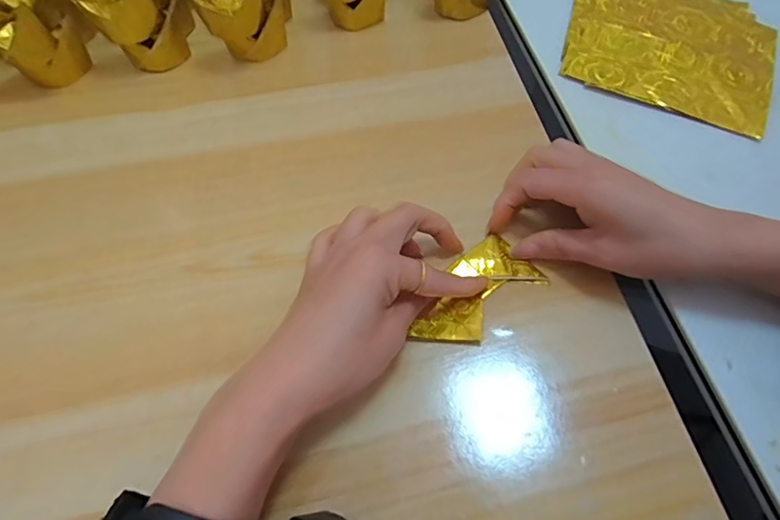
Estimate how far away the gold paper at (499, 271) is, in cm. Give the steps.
Endpoints: (408, 339), (510, 248)
Actual size ≈ 8.1 cm
Apparent size = √((510 - 408)² + (339 - 248)²) = 137 px
Focal length ≈ 500 px
Distance from the camera = focal length × actual size / apparent size = 500 × 8.1 / 137 = 29.6 cm
